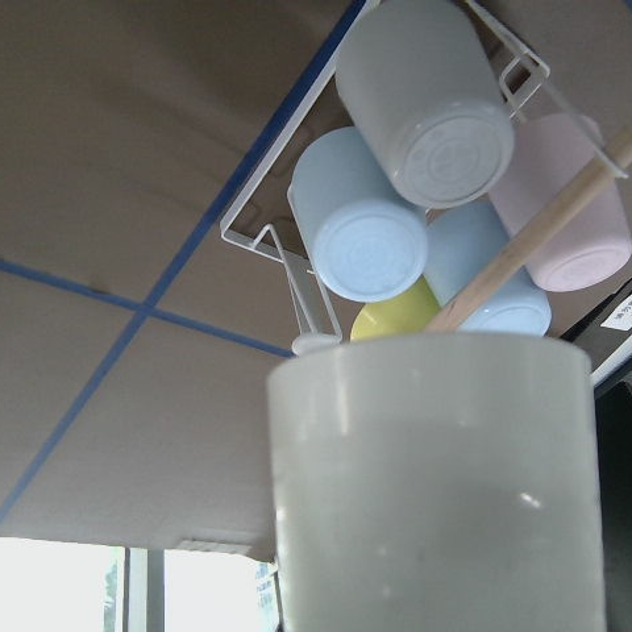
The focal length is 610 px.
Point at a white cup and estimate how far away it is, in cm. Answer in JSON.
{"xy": [416, 84], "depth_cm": 24.8}
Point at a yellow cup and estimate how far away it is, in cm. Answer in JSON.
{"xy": [402, 315], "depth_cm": 40.7}
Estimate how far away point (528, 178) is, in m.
0.34
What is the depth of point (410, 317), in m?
0.41
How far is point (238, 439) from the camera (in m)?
0.66
